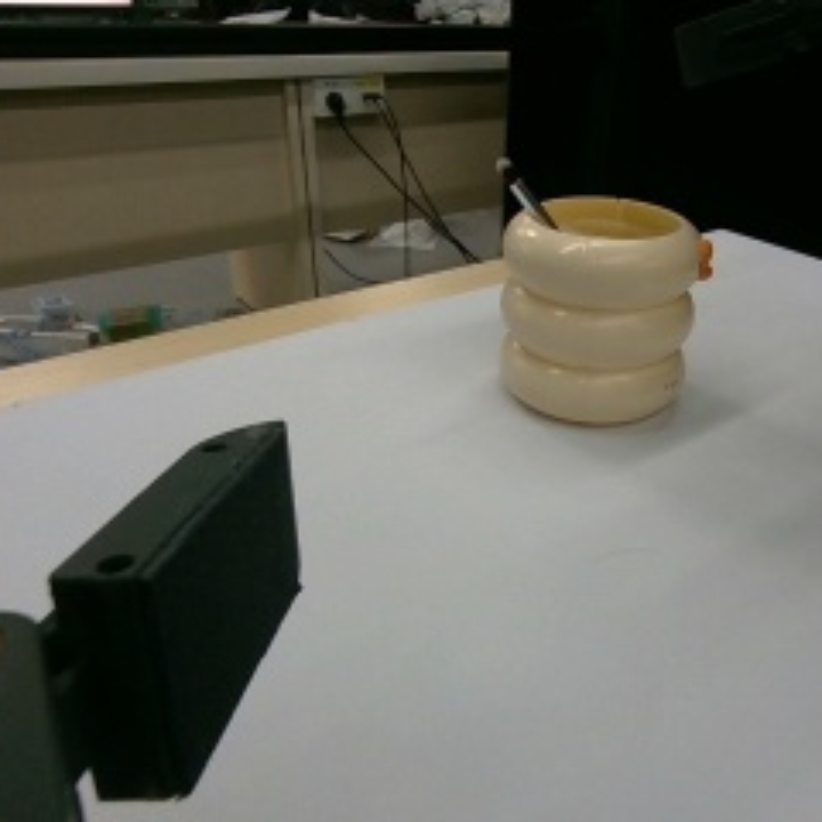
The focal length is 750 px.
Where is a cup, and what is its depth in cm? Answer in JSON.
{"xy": [597, 306], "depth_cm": 35.7}
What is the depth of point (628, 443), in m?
0.385
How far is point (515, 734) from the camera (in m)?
0.233
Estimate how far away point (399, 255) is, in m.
1.965
